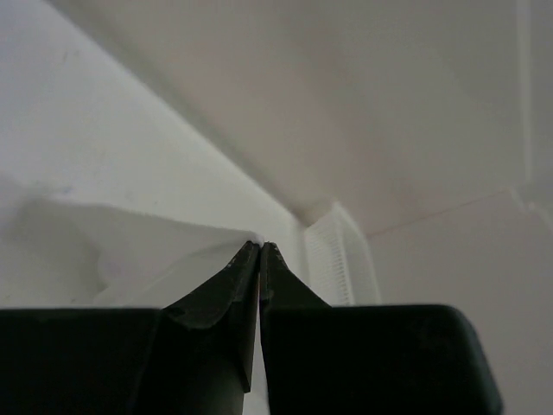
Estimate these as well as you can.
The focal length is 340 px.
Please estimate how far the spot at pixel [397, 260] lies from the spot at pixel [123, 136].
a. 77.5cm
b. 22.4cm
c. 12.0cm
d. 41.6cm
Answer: a.
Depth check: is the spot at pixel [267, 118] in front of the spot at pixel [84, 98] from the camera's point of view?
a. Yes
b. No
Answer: b.
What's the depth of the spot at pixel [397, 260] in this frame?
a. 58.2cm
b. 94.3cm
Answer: b.
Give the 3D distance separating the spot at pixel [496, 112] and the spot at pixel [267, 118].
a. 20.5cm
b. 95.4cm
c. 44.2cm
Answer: c.
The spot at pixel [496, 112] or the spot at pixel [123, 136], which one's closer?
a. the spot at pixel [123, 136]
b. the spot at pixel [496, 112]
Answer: a.
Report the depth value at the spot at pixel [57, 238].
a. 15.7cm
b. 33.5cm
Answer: b.
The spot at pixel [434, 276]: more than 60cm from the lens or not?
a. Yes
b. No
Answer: a.
